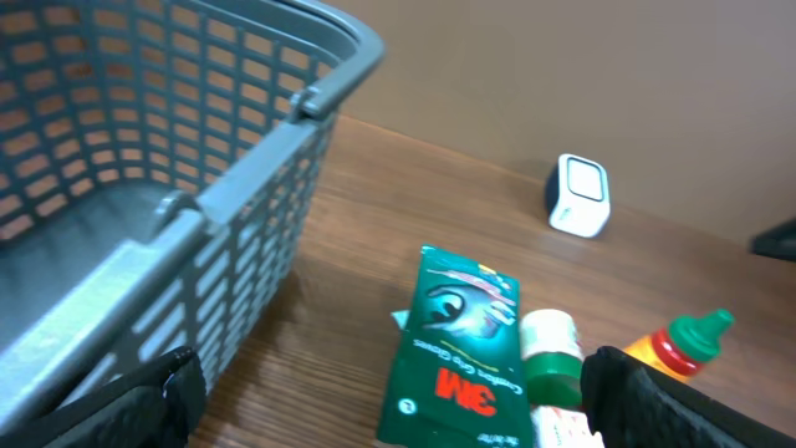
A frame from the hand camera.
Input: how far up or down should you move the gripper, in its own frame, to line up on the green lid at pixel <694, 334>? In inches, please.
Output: down 6.5
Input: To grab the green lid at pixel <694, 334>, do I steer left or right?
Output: right
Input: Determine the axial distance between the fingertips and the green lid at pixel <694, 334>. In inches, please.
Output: 7.9
